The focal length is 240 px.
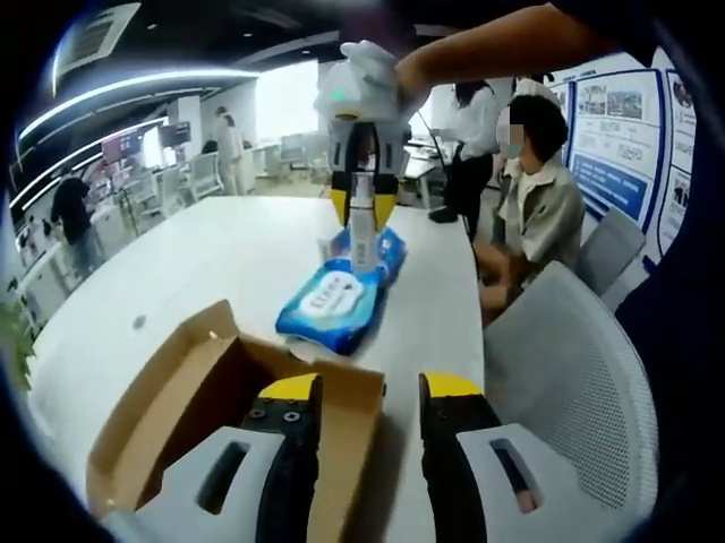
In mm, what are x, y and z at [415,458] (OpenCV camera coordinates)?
(45, 195, 187)

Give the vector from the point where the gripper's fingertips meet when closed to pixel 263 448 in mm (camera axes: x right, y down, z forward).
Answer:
(-28, -1, -77)

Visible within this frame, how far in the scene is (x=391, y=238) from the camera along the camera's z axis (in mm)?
457

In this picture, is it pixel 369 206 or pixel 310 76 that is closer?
pixel 369 206

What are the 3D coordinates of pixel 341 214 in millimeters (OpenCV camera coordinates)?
(-36, -66, 277)

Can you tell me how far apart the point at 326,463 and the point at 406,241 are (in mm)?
488

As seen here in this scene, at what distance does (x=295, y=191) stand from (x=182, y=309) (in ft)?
11.515

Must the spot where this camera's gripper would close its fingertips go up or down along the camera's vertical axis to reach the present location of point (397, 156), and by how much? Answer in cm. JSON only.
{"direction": "up", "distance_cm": 16.8}

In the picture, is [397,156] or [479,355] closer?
[397,156]

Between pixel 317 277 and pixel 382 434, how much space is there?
0.839 feet

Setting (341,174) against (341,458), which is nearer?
(341,458)

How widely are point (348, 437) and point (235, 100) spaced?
634.5cm

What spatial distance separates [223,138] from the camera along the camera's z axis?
96.85 inches

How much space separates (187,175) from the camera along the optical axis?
201.0 cm

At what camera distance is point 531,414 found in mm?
188

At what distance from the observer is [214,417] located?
0.162 metres

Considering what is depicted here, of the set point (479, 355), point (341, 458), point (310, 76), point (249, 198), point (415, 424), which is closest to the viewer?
point (341, 458)

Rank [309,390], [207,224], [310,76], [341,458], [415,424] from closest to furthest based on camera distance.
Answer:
[309,390], [341,458], [415,424], [207,224], [310,76]

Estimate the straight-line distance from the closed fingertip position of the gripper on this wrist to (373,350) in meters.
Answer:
0.196

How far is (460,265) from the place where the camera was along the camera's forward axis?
48.8 cm

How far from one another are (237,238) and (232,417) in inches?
20.24

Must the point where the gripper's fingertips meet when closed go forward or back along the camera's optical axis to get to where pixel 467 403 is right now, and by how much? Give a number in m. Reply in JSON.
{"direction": "back", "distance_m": 0.048}

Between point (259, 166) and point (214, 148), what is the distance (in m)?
1.694

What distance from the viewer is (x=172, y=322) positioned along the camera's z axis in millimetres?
314

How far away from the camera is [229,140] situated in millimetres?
2518

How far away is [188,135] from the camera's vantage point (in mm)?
2361

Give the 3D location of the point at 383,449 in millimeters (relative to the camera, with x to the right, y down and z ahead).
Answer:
(12, 188, 198)
